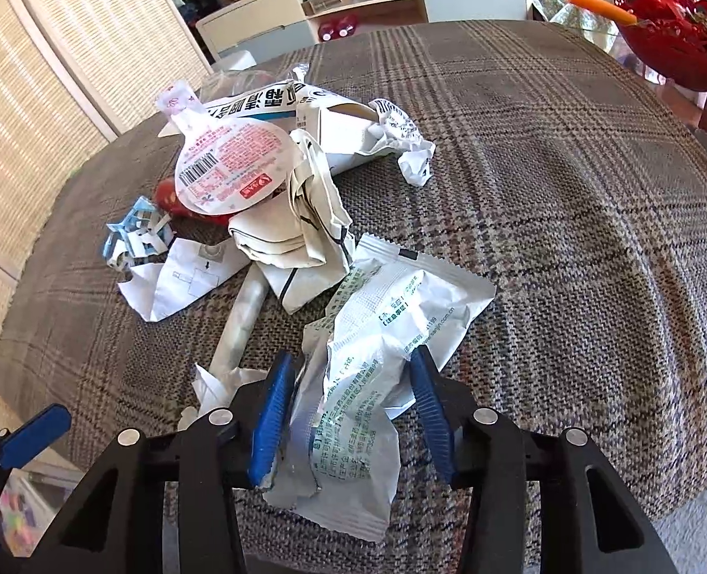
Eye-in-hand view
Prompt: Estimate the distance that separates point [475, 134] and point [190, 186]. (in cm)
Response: 17.8 centimeters or so.

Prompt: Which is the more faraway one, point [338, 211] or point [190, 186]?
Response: I'd go with point [190, 186].

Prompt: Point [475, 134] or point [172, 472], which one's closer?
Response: Point [172, 472] is nearer the lens.

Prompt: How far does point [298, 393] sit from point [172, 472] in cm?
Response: That's roughly 4.8 centimeters.

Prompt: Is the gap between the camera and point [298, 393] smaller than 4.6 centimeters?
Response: No.

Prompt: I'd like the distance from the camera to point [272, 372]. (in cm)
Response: Roughly 9.7 centimeters.

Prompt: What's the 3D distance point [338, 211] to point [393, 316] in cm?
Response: About 4.6 centimeters apart.

